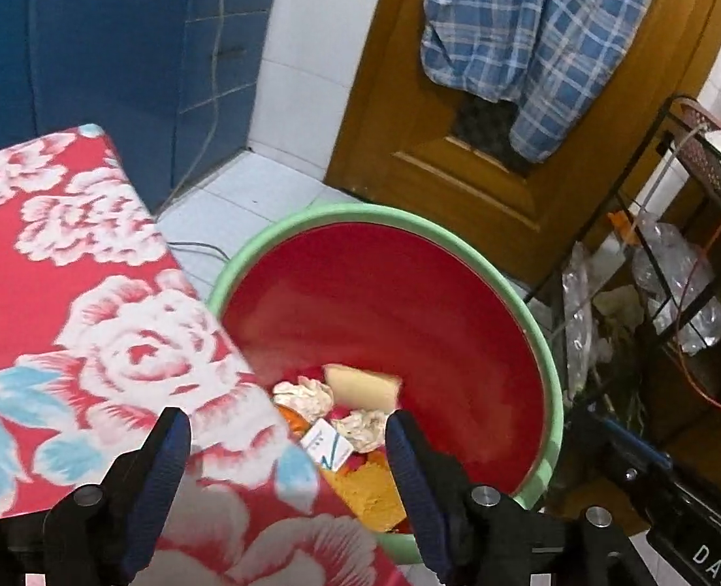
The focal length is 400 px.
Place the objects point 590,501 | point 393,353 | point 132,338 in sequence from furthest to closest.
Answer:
1. point 590,501
2. point 393,353
3. point 132,338

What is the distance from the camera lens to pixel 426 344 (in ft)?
1.28

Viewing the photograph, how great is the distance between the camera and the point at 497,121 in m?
0.98

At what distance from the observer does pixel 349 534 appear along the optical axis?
14.6cm

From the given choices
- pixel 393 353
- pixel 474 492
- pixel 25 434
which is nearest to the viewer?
pixel 474 492

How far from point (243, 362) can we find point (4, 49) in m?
0.59

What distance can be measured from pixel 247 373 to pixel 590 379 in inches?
27.80

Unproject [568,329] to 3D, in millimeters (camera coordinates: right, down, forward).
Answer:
(378, 60, 657)

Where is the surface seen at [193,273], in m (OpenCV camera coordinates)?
(-0.392, -0.049, 0.896)

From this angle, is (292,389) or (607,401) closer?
(292,389)

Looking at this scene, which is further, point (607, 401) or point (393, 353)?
point (607, 401)

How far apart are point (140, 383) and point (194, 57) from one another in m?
0.89

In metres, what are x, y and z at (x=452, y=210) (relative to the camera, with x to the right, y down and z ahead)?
(0.288, -0.252, 1.200)

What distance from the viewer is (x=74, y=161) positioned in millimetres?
241

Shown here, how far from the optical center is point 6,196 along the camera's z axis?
19.7cm

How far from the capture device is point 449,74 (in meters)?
0.91

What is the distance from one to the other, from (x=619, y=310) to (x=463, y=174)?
57.9 centimetres

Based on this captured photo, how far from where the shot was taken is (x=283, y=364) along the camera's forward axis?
416 millimetres

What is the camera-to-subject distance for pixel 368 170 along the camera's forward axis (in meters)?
1.21

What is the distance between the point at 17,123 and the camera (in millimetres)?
416

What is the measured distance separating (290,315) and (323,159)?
1.01 meters

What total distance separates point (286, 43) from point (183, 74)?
1.301 feet

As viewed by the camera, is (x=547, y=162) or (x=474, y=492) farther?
(x=547, y=162)
